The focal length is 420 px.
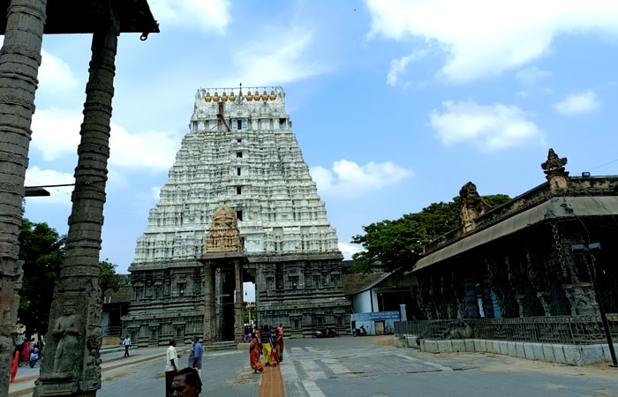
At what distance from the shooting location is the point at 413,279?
1687 inches

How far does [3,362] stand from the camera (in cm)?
495

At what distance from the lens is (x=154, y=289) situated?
40844 mm

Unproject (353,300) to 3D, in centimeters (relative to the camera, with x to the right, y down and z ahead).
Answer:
(553, 1265, 5175)

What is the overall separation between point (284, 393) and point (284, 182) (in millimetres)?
39446

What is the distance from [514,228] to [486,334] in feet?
17.2

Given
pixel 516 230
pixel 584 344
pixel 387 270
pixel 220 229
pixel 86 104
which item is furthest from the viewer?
pixel 387 270

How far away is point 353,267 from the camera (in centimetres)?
3778

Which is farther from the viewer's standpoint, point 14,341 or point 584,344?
point 584,344

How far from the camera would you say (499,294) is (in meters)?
18.1

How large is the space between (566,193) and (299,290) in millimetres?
30921

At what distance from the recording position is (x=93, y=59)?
28.6ft

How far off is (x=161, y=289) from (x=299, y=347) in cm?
1935

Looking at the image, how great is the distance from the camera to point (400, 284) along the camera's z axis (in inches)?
1709

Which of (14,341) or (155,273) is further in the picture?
(155,273)

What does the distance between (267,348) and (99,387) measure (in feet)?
29.2

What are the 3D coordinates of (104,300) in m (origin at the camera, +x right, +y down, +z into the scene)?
(-24.50, 12.22, 50.00)

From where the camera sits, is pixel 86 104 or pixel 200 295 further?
pixel 200 295

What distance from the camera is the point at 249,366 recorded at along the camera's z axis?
1634 centimetres

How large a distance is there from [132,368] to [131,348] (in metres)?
20.7

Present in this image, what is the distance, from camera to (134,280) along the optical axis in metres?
41.0

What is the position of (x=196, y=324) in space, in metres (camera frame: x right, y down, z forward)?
(-10.52, 11.75, 38.97)

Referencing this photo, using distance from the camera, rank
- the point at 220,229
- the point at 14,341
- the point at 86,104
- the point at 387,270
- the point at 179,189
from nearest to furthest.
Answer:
the point at 14,341
the point at 86,104
the point at 220,229
the point at 387,270
the point at 179,189
